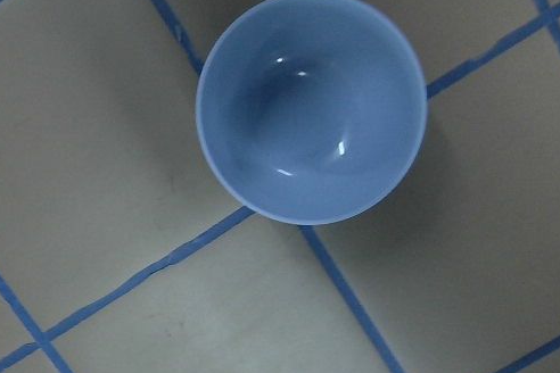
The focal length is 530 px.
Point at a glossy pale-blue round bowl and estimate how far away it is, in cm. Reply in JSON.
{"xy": [311, 106], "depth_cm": 41.3}
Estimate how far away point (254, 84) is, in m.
0.402
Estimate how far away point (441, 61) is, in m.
0.408
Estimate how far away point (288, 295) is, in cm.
45.7
